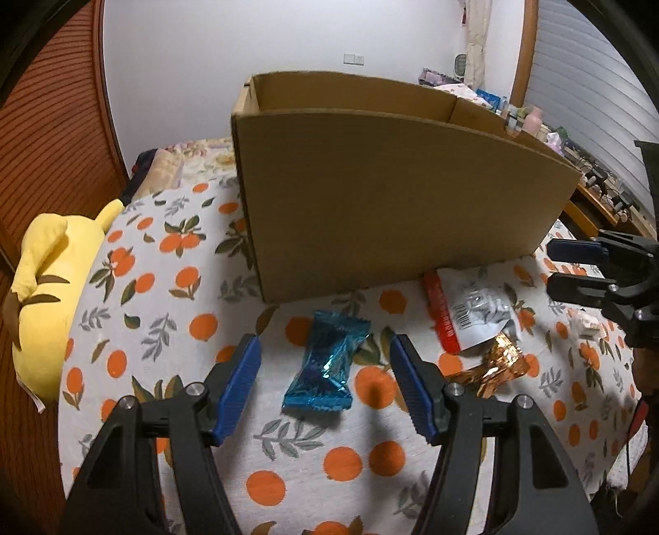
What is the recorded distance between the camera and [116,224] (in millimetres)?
213

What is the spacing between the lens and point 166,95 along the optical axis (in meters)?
1.203

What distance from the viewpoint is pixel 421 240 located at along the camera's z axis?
15.3cm

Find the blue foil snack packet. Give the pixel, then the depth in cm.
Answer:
(323, 368), 12.2 cm

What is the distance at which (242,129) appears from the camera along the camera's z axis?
0.252 feet

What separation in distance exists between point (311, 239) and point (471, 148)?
0.317 ft

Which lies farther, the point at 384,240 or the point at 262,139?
the point at 384,240

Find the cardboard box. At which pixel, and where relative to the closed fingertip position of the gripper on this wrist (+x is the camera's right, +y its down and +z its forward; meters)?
(391, 197), offset (0.032, -0.072, -0.012)

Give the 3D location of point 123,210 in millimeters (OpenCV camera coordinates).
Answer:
(-253, -77, 230)

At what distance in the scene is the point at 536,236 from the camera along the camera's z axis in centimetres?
19.7

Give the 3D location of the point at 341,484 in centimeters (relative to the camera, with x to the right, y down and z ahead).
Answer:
(0.7, 10.8, 9.5)

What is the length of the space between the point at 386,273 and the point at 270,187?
0.340ft

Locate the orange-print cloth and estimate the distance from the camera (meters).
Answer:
(173, 296), 0.163 meters

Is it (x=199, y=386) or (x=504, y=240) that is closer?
(x=199, y=386)

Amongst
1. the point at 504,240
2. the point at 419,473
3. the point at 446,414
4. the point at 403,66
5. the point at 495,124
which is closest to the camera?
the point at 446,414

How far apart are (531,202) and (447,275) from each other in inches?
3.83

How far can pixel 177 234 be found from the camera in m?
0.206

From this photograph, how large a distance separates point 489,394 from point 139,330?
0.236 meters

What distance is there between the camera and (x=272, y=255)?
0.132 m

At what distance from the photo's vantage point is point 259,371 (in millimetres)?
135
